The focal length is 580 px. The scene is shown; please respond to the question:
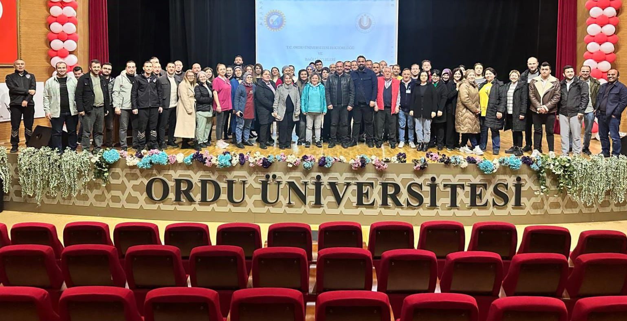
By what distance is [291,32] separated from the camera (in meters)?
13.8

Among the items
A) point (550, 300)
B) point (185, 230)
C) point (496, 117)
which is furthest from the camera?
point (496, 117)

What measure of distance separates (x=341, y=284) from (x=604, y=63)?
9.51 m

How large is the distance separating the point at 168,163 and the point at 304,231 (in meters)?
3.37

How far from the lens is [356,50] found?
44.8ft

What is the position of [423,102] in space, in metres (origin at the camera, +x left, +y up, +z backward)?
(-1.73, 0.92, -9.12)

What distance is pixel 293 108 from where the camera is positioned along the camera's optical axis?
963 cm

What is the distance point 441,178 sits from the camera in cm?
743

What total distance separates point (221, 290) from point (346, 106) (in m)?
6.09

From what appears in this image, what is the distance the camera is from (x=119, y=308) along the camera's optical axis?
293 cm

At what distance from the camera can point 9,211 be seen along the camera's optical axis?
7.98m

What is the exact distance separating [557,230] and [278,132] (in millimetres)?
5902

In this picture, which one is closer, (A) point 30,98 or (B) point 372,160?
(B) point 372,160

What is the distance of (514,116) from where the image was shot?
8.73 meters

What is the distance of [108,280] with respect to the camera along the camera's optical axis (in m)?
3.99

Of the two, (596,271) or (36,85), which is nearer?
(596,271)

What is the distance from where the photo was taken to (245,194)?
7586 mm

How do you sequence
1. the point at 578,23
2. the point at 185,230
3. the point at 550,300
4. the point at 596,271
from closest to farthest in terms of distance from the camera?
the point at 550,300
the point at 596,271
the point at 185,230
the point at 578,23

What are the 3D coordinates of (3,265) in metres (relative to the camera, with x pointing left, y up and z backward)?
(2.12, -0.72, -3.96)

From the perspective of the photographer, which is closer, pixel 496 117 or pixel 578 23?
pixel 496 117

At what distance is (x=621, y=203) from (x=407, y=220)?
9.41 ft

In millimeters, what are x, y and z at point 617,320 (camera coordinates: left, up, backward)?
(-1476, -776, -2801)

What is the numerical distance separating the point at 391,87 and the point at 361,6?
4.79 m
